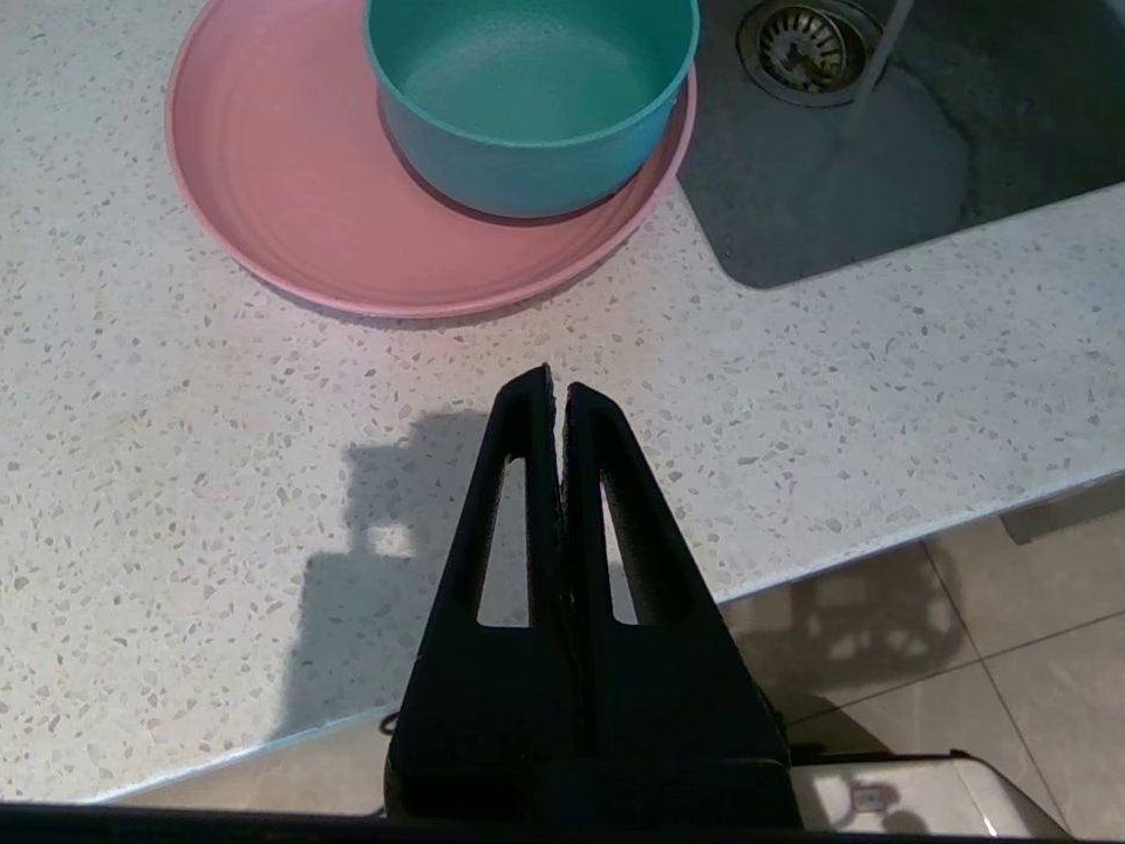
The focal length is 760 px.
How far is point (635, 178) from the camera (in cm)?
27.5
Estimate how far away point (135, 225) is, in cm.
29.6
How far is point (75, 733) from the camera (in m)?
0.239
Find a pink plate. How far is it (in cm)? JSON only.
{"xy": [287, 164], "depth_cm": 29.4}
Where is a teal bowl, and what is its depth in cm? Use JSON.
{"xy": [534, 100], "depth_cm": 30.0}
